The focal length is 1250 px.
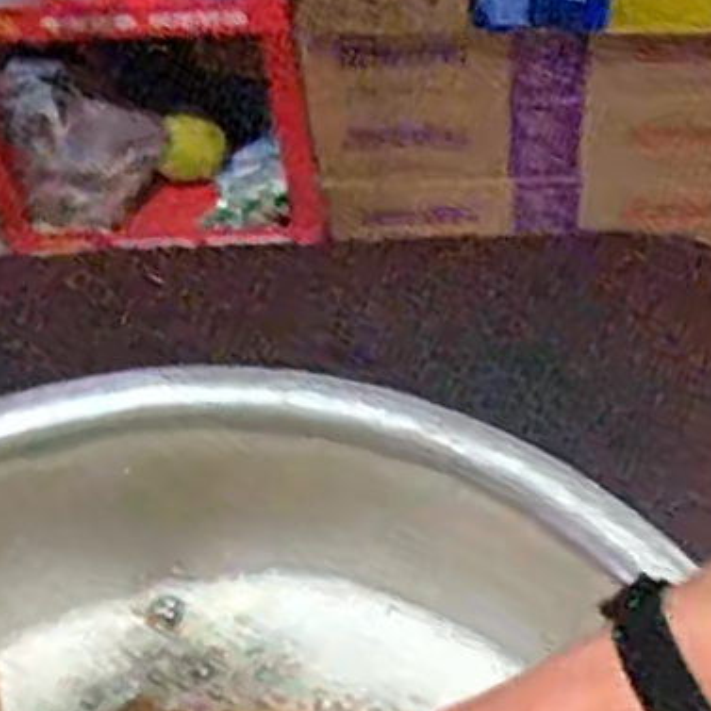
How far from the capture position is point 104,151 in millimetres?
1686

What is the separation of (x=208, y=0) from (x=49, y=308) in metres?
0.48

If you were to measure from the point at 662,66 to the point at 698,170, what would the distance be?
206 millimetres

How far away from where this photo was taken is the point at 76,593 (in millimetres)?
888

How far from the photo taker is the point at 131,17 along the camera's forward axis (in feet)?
4.93

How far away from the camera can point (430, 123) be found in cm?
167.0

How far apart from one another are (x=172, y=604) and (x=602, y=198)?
1191 mm

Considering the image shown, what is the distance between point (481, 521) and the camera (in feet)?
2.14

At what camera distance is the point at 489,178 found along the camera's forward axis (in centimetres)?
173.7

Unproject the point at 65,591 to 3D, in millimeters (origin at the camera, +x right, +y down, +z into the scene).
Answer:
(-200, 162, 883)

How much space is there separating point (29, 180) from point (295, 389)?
3.540ft

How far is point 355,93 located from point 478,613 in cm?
107.2

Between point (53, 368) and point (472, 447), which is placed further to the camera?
point (53, 368)

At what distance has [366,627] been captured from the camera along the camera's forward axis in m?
0.71

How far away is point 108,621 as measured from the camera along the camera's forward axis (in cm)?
74.2

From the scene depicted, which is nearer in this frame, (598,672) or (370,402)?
(598,672)

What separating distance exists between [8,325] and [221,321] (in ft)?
0.95

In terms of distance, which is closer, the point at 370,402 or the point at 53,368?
the point at 370,402

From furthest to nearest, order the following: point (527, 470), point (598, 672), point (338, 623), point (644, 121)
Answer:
point (644, 121) > point (338, 623) > point (527, 470) > point (598, 672)

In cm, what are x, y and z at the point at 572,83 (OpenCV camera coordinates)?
(28.5, -35.7, 161.4)

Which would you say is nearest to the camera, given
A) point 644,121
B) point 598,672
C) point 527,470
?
point 598,672

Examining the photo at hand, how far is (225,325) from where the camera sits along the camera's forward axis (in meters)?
1.71

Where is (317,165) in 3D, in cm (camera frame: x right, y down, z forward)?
(-5.2, -26.4, 172.2)
